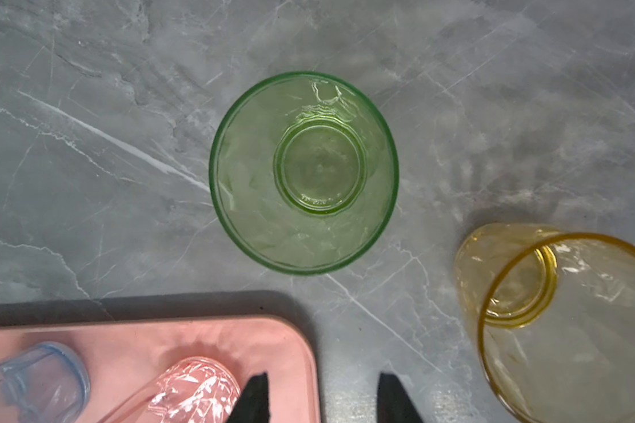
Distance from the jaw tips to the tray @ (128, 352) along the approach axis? ~0.130 m
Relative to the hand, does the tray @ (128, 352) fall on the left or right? left
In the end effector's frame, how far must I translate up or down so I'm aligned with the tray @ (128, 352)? 0.141 m down
